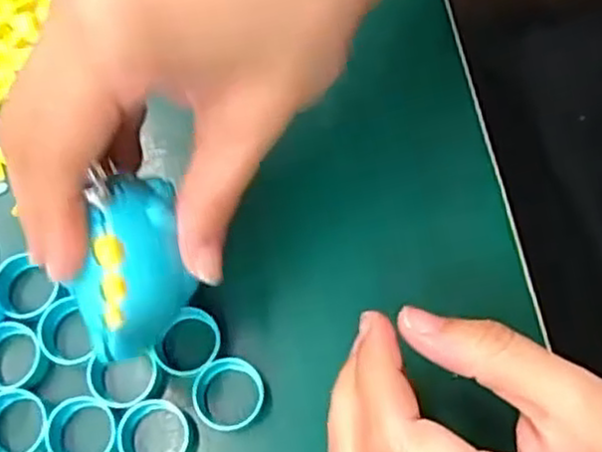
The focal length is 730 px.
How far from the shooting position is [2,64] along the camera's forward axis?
0.311 metres

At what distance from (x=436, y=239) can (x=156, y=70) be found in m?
0.144

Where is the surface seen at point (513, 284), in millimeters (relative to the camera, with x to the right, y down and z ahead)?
(84, 24, 287)

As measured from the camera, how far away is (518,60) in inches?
17.94

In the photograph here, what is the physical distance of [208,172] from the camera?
8.62 inches

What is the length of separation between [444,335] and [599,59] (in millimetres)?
281

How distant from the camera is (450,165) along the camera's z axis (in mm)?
288

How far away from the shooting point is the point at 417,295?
290mm

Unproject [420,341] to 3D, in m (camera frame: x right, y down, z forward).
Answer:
(0.036, 0.036, 0.219)

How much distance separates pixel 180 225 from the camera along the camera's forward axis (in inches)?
8.91

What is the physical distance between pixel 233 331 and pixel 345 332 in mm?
45

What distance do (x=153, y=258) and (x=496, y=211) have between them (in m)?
0.140

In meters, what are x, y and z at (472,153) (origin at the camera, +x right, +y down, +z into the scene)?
(0.067, -0.027, 0.287)

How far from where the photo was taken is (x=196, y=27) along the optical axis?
188 millimetres

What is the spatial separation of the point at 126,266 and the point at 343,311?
10.2 cm

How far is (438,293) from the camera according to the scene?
0.290m

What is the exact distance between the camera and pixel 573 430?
7.79 inches
